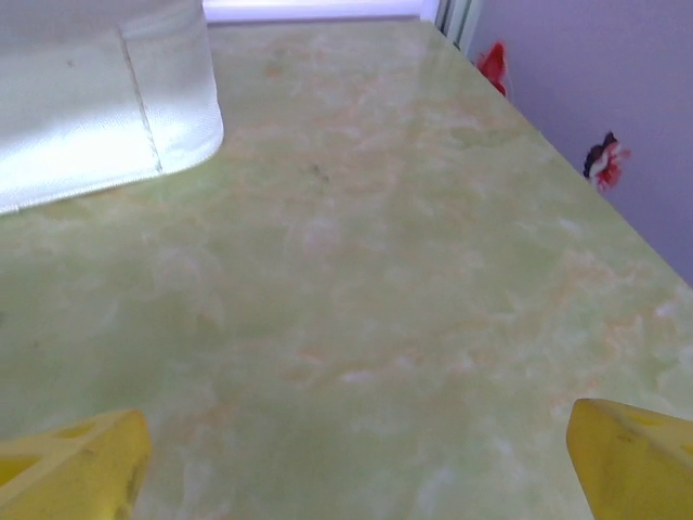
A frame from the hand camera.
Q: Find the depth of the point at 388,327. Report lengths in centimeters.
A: approx. 20.7 centimeters
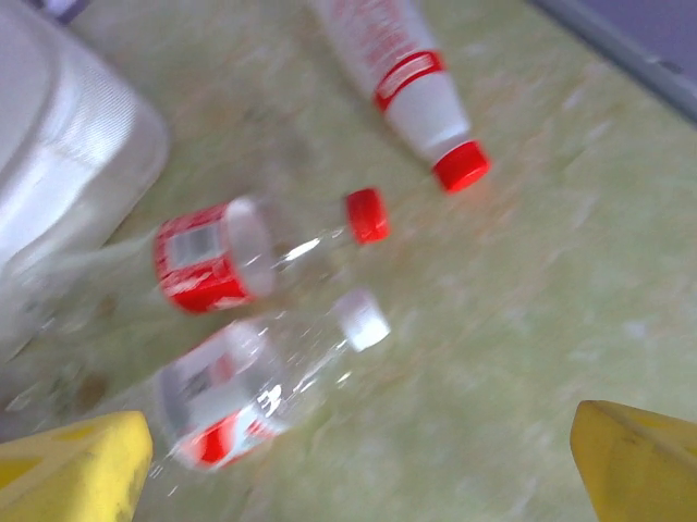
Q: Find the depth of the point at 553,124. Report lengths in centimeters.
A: approx. 25.4 centimeters
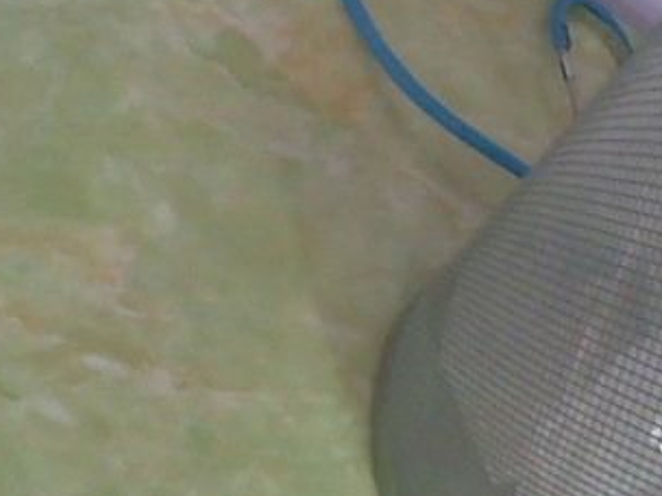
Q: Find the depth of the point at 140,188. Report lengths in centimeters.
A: approx. 37.3 centimeters
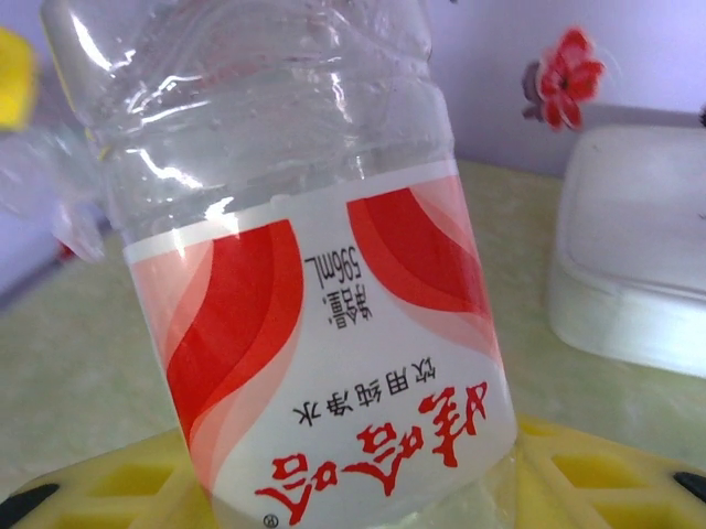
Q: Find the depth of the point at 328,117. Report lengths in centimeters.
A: approx. 6.1 centimeters
